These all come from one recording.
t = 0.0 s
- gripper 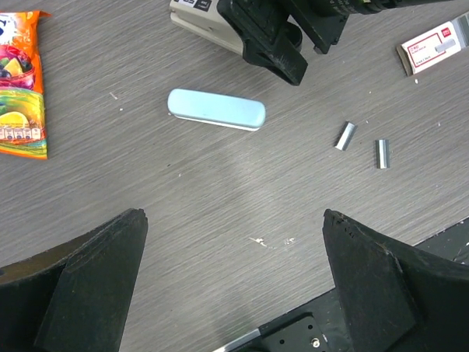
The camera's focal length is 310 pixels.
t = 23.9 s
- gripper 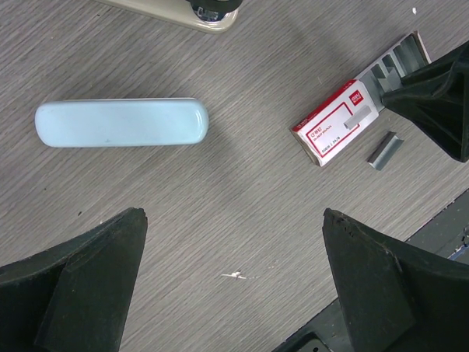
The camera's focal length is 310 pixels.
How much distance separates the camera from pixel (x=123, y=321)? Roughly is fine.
Approx. 12 centimetres
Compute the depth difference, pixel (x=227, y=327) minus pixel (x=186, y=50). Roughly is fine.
Approx. 7 centimetres
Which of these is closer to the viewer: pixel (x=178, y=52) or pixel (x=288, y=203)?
Pixel (x=178, y=52)
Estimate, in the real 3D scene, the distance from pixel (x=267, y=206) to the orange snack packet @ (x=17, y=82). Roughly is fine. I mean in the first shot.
Approx. 31 centimetres
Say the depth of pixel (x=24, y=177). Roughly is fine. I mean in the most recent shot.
Approx. 22 centimetres
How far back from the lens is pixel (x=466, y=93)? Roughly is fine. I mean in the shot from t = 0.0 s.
Approx. 38 centimetres
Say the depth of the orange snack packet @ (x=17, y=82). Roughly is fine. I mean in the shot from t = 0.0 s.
Approx. 33 centimetres
